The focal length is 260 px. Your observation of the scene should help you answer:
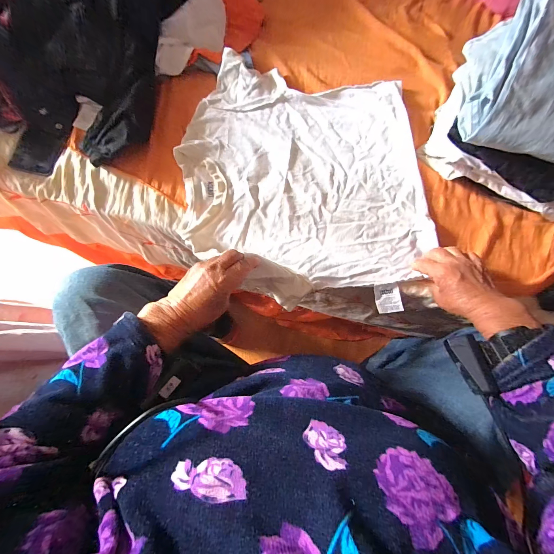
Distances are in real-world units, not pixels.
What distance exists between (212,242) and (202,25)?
46.6 centimetres

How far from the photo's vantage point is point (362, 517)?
16.2 cm

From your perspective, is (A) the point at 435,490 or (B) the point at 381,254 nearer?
(A) the point at 435,490

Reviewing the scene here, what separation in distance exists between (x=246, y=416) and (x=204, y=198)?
1.207 ft

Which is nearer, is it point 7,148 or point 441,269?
point 441,269

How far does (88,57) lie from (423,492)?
75.6 cm

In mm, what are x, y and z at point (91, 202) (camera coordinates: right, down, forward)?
(-336, -135, 477)

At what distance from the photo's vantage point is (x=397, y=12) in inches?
22.80

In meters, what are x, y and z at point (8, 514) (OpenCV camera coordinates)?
(-0.181, 0.160, 0.179)

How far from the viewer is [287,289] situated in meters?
0.429

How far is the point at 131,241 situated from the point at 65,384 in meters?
0.352

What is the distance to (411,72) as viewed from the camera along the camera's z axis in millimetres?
539

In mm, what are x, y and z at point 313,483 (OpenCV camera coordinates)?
(25, 139, 179)

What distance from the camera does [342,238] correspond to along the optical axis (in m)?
0.466

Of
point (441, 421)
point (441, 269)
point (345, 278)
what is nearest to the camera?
point (441, 421)

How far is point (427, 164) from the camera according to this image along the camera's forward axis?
0.493 m

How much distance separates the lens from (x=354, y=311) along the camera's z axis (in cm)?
55.2

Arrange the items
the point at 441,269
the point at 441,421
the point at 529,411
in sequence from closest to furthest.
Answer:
the point at 529,411
the point at 441,421
the point at 441,269

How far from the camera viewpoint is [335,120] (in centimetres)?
51.7

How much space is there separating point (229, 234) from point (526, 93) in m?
0.466

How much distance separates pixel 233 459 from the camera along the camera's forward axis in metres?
0.193

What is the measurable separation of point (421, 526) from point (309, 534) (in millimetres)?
71

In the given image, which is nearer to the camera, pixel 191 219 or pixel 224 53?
pixel 191 219
